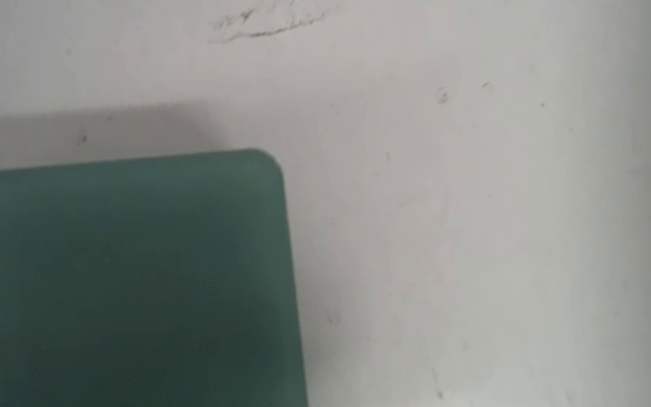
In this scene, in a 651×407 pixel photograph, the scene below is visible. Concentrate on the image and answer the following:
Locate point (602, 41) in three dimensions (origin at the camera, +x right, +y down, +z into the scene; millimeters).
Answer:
(85, -49, 179)

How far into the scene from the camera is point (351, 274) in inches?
5.73

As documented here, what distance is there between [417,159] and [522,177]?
3.5 centimetres

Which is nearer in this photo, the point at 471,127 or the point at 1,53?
the point at 1,53

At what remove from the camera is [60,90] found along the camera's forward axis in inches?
4.65

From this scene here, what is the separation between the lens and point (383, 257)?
0.149m

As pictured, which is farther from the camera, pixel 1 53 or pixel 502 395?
pixel 502 395

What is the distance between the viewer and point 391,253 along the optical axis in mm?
150

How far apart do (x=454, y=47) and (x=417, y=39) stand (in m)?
0.012

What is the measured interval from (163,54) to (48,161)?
42mm

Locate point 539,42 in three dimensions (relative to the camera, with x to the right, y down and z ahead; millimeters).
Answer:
(64, -48, 171)

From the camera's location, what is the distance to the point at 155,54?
12.8 centimetres

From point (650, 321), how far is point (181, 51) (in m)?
0.166

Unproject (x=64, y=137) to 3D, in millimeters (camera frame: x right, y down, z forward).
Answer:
(-69, -16, 118)

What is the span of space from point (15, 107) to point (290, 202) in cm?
7.9

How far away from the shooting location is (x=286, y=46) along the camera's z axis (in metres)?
0.141

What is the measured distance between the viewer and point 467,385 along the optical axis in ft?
0.516

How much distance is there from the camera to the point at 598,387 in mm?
173

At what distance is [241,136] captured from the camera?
0.135 meters
